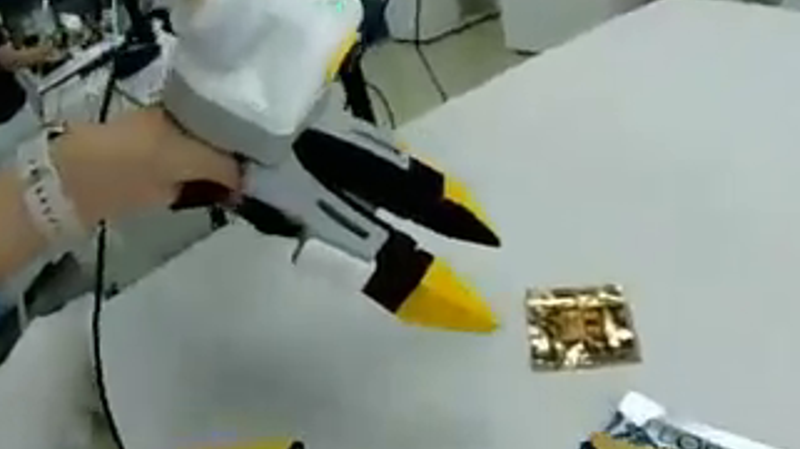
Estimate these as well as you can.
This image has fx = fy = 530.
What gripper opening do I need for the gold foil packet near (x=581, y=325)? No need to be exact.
0.06 meters
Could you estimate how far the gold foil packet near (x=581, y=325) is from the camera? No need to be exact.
0.30 meters
